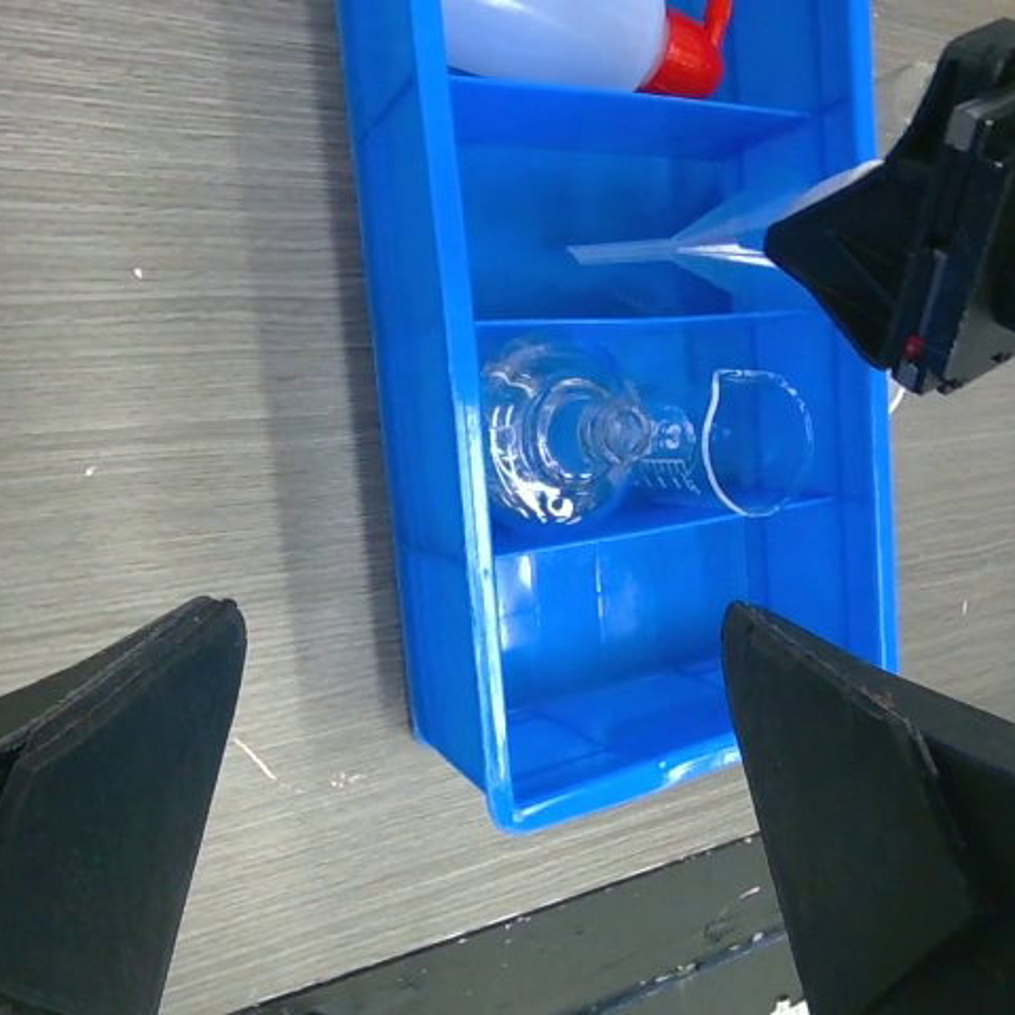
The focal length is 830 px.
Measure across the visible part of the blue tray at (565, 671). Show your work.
Real size ~ 26.3 cm
Edge pixels: (608, 94), (639, 796)
Size in pixels = sqrt((639 - 608)**2 + (796 - 94)**2) = 703 px
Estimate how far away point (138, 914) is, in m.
0.105
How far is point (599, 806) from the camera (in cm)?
29.4
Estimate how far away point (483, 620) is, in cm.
26.8
